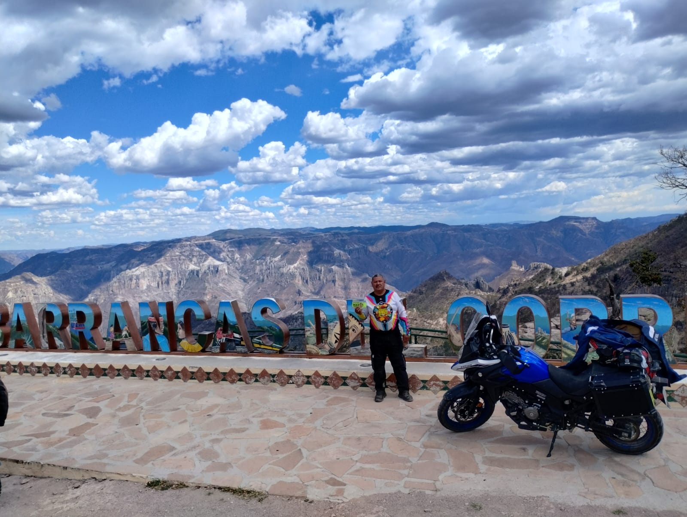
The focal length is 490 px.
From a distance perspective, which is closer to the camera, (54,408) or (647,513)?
(647,513)

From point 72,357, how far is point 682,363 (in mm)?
10478

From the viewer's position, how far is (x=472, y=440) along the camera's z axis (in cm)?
540

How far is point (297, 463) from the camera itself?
16.7ft

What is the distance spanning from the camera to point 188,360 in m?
8.92

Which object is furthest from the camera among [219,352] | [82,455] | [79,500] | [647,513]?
[219,352]

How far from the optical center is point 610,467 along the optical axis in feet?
15.2

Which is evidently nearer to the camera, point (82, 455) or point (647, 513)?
point (647, 513)

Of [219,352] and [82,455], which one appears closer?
[82,455]

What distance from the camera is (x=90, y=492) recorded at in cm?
482

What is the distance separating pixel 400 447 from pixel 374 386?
208cm

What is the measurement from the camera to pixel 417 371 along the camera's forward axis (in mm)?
7316

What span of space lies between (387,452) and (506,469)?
121cm

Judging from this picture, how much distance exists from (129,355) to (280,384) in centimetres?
358

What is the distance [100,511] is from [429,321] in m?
46.7

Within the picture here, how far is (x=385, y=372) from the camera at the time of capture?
279 inches

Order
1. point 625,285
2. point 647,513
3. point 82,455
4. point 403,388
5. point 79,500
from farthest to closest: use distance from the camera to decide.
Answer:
1. point 625,285
2. point 403,388
3. point 82,455
4. point 79,500
5. point 647,513

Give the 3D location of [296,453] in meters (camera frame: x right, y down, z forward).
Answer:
(-0.51, 2.11, 5.35)

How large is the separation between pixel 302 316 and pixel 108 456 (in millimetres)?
4424

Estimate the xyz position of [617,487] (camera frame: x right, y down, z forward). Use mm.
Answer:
(2389, 1996, 4301)

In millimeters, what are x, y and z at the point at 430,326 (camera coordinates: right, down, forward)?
(8115, 6383, 46219)

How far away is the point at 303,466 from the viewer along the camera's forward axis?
198 inches

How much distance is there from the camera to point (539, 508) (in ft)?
13.3
